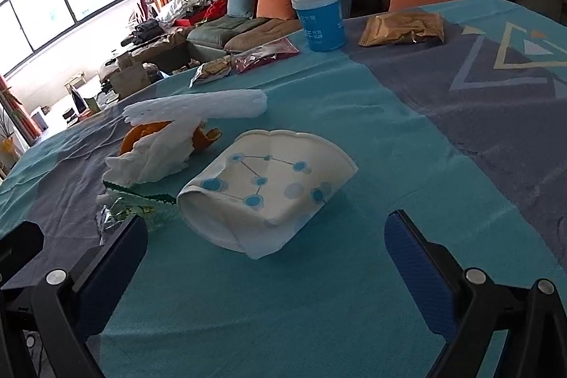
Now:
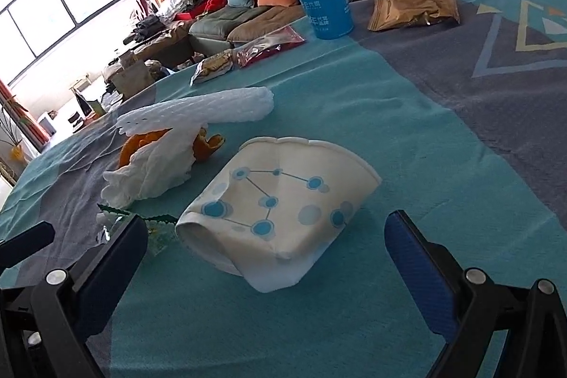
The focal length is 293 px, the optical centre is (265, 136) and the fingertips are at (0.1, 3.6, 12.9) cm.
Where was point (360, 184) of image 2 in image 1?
[339, 170]
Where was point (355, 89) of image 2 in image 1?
[342, 96]
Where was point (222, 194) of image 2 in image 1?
[219, 174]
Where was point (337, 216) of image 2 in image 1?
[317, 194]
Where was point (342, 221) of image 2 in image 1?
[322, 198]
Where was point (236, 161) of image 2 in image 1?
[233, 149]
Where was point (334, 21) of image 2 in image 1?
[327, 35]
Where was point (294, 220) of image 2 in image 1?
[281, 195]
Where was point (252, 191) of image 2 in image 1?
[245, 172]
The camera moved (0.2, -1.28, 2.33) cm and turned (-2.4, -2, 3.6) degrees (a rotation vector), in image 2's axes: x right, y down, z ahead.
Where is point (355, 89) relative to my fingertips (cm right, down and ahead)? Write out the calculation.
Same point in image 1: (342, 96)
Lens distortion: small
Corrected for the turn = (342, 96) rotated by (2.4, 2, -3.6) degrees = (351, 78)
Parallax in y = 78 − 89 = -11 px
Pixels from centre = 78 − 136 = -58 px
Depth = (focal length × move down − pixels from centre × move ahead) ÷ parallax = (293 × (-1.28) − (-58) × 2.33) ÷ (-11) = (-375.04 − (-135.14)) ÷ (-11) = -239.9 ÷ (-11) = 21.8 cm
Right of the camera ≈ 7.0 cm
Down from the camera ≈ -3.6 cm
From the fingertips = (right, down, depth) − fingertips = (7.0, -3.6, 21.8) − (0.1, 3.6, 12.9) = (6.9, -7.2, 8.9) cm
Would the fingertips close on that exact spot? no
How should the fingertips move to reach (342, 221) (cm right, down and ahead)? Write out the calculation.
Same point in image 1: (322, 198)
Lens distortion: too large to triangulate
Estimated depth ≈ 11.4 cm
Right of the camera ≈ 3.2 cm
Down from the camera ≈ 3.5 cm
From the fingertips = (right, down, depth) − fingertips = (3.2, 3.5, 11.4) − (0.1, 3.6, 12.9) = (3.1, -0.1, -1.5) cm
Would the fingertips close on that exact spot? maybe
